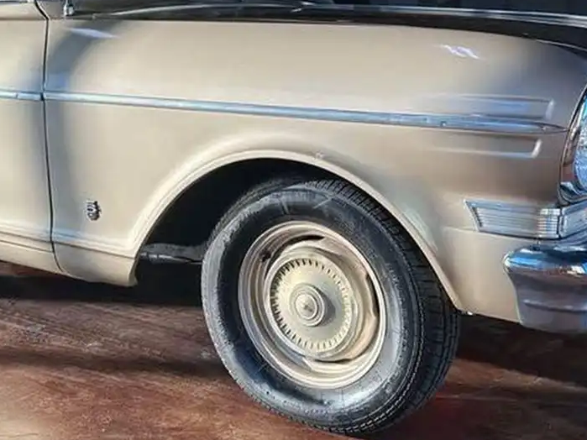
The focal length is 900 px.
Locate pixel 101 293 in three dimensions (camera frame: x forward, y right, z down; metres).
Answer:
(3.86, -0.83, 0.32)

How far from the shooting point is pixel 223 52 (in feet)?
8.38

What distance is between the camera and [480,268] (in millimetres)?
2278

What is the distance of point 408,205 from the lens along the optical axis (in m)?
2.34

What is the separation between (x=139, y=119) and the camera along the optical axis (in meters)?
2.66

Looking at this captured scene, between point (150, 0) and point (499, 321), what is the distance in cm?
191

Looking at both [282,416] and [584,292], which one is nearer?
[584,292]

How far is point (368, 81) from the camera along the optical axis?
2.34m

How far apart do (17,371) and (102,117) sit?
913 millimetres

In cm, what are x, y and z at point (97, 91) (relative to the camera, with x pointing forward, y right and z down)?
(272, -60, -39)

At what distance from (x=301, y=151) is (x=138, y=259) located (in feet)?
2.29

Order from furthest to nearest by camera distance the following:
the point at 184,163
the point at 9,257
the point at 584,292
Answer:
the point at 9,257 > the point at 184,163 > the point at 584,292

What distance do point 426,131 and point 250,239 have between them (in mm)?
635

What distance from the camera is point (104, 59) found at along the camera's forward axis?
2720mm

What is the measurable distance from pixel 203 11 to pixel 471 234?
1.31 meters

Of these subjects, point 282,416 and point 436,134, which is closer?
point 436,134

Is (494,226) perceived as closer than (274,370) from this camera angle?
Yes

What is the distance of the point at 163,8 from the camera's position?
306 cm

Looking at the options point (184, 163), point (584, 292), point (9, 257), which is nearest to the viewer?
point (584, 292)

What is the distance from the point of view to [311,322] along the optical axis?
262 centimetres

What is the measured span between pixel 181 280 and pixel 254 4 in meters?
1.38

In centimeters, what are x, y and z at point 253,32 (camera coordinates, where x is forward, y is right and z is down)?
(255, -11, -53)

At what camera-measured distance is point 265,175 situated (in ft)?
8.90
